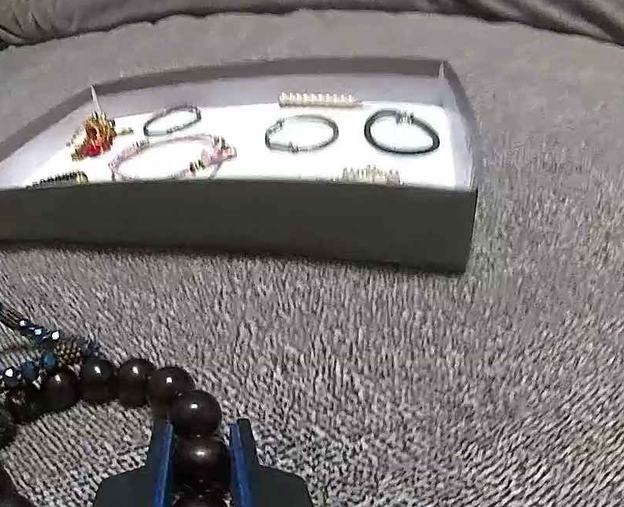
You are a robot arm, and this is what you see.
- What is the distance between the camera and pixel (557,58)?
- The depth is 46.3 cm.
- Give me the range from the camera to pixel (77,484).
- Approximately 11.0 cm.
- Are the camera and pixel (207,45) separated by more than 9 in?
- yes
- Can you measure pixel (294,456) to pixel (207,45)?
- approx 56.4 cm
